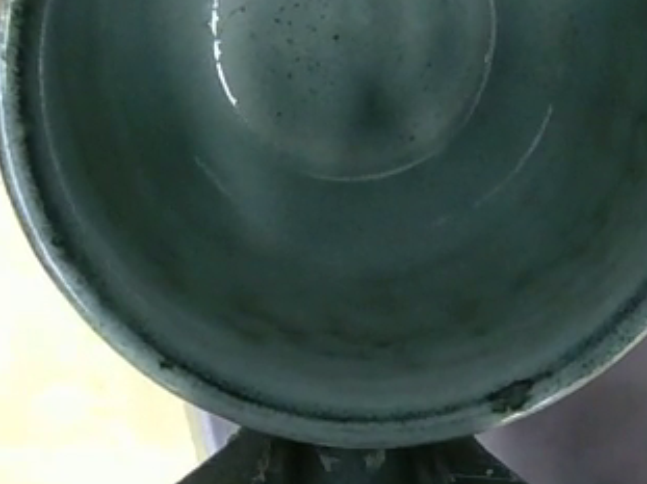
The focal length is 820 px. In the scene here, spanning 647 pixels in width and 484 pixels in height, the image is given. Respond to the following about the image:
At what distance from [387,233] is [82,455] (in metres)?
0.123

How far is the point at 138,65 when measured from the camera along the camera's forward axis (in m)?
0.102

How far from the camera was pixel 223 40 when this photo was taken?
115 millimetres

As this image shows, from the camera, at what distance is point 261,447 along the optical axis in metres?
0.105

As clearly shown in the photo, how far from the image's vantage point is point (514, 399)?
87 millimetres

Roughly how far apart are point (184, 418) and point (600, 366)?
13.2 centimetres

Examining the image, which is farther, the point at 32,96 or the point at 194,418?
the point at 194,418

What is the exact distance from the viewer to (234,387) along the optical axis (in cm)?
8.9

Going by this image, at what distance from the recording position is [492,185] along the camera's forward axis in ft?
0.370

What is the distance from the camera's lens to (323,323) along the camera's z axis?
0.101 m

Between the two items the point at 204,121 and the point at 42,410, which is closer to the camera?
the point at 204,121

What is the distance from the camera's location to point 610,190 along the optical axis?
3.81 inches

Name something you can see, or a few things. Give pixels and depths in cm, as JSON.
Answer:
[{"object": "dark grey-green cup", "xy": [375, 88], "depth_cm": 11.9}]

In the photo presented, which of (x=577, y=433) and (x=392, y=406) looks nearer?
(x=392, y=406)

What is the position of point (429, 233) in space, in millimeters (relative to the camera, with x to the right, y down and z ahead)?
(15, -1, 112)

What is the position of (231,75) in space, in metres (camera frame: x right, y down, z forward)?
(-0.013, -0.023, 0.116)
